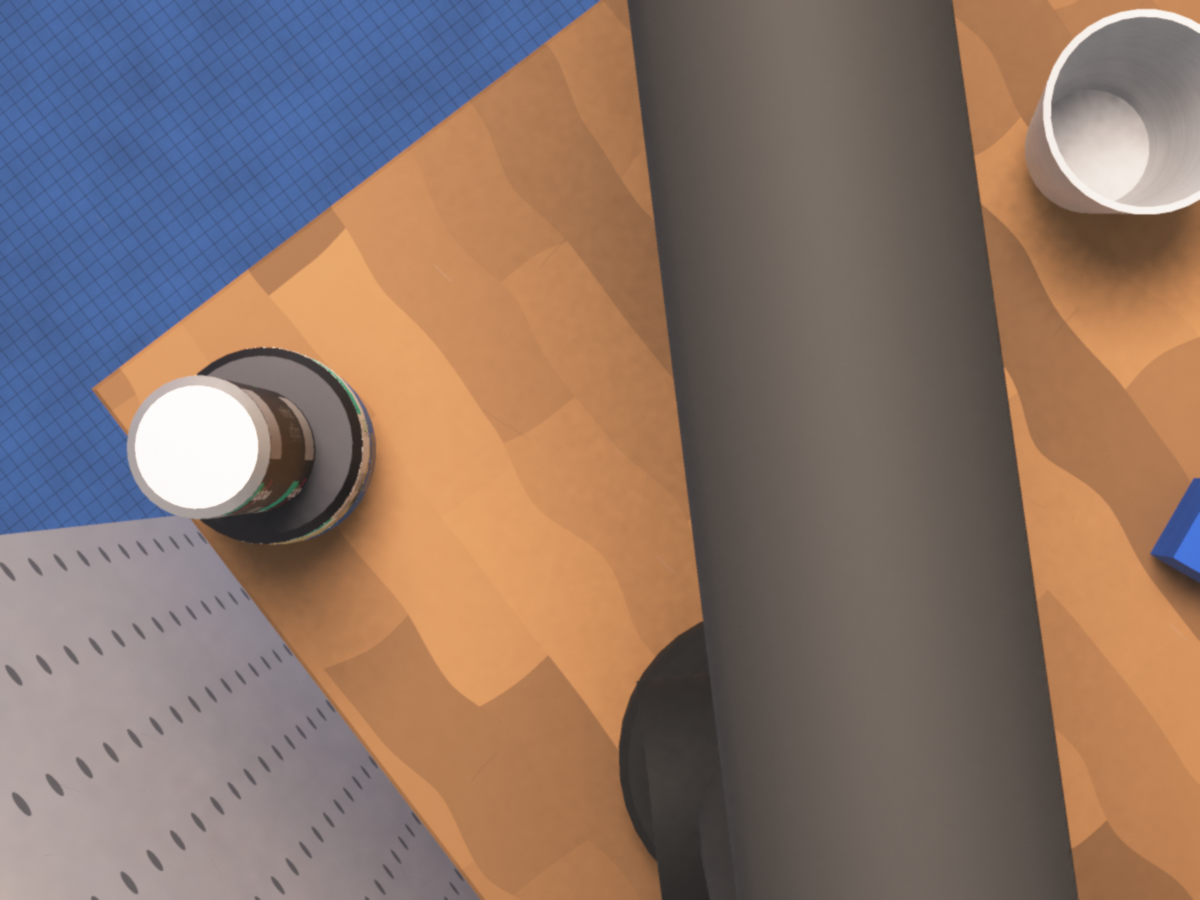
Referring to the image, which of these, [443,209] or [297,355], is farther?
[443,209]

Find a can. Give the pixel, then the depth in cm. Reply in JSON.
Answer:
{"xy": [219, 448], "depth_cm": 79.0}

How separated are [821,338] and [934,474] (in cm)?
4.0

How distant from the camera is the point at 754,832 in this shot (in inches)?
19.38

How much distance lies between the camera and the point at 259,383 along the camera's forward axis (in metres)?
0.924

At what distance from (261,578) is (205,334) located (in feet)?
0.380

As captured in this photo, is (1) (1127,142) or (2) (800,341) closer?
(2) (800,341)

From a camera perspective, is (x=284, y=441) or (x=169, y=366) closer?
(x=284, y=441)

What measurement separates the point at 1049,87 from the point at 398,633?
0.379 meters

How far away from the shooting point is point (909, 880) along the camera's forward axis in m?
0.470

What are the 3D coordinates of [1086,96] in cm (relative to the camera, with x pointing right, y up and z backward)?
(22.4, 16.3, -99.1)

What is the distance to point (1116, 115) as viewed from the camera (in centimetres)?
99.1

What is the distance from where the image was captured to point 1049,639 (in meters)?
0.993

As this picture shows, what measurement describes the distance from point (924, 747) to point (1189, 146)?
1.780ft

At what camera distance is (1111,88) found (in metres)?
0.985

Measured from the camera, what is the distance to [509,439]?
0.994 m

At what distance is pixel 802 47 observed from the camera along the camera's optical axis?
1.615 feet

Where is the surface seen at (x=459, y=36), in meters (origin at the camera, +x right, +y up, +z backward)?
(-0.126, 0.371, -1.929)
